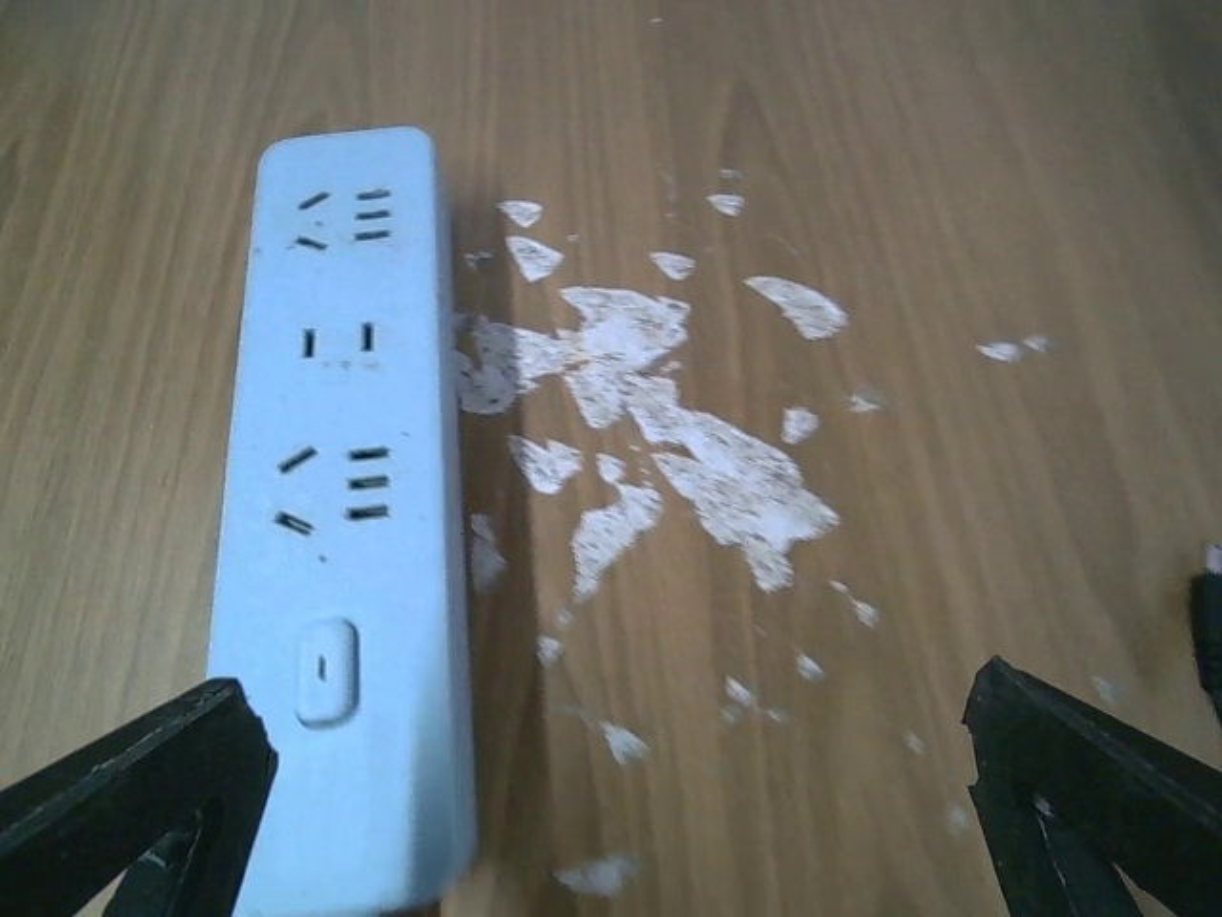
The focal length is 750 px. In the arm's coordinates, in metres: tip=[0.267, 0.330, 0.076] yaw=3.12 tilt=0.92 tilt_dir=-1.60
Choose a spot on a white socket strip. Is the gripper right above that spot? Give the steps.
White socket strip: at (340, 581)
Going straight down, the gripper lands at: (615, 760)
Error right in the picture ≈ -0.051 m
Error up in the picture ≈ 0.029 m
Picture right, in the arm's axes = (cos(yaw), sin(yaw)) = (cos(3.12), sin(3.12)) = (-1.000, 0.022)
Picture up, in the arm's axes = (-sin(yaw), cos(yaw)) = (-0.022, -1.000)
Move = error right · picture right + error up · picture up = -0.051 · (-1.000, 0.022) + 0.029 · (-0.022, -1.000) = (0.050, -0.030) m
Target = tip + move = (0.267, 0.330) + (0.050, -0.030) = (0.317, 0.300) m
Distance to move = √(0.050² + (-0.030)²) = 0.058 m
Lined up (within 0.02 m)? 0.058 ≥ 0.02, so no
